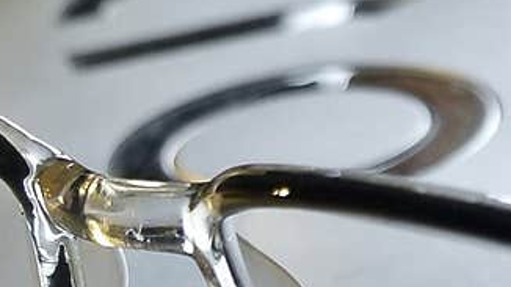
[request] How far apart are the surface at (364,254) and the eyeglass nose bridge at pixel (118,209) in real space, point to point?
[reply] 38 millimetres
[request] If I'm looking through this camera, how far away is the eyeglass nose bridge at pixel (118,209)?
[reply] 339 millimetres
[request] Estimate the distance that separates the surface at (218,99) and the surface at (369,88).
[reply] 19 millimetres
